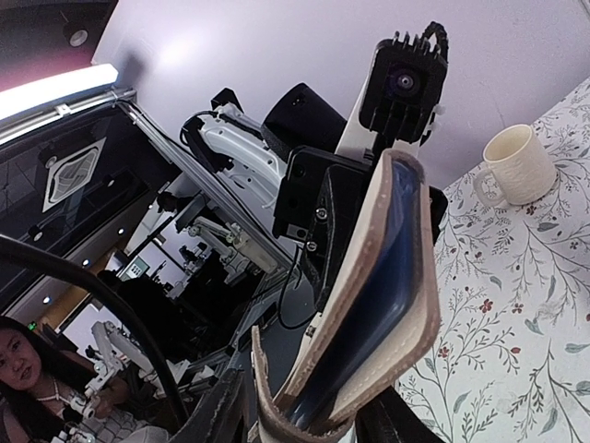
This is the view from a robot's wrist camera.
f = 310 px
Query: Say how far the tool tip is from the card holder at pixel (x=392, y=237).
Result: approximately 0.060 m
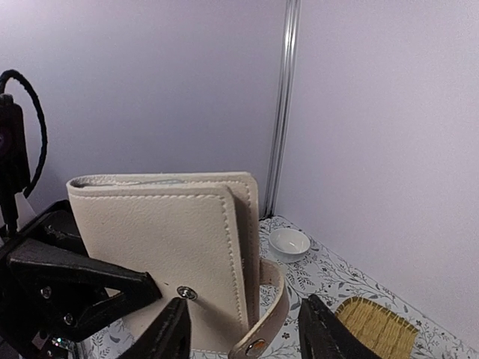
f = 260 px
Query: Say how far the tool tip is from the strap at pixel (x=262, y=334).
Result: approximately 0.014 m
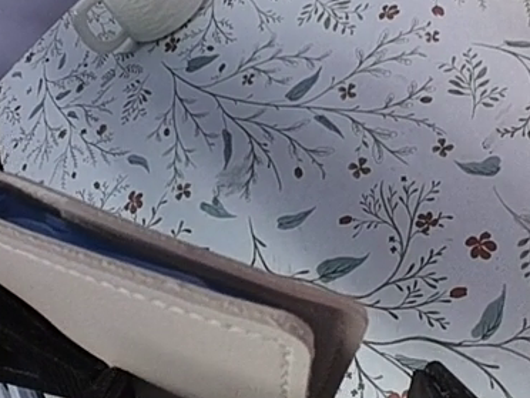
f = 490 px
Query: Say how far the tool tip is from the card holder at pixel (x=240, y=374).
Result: approximately 0.029 m
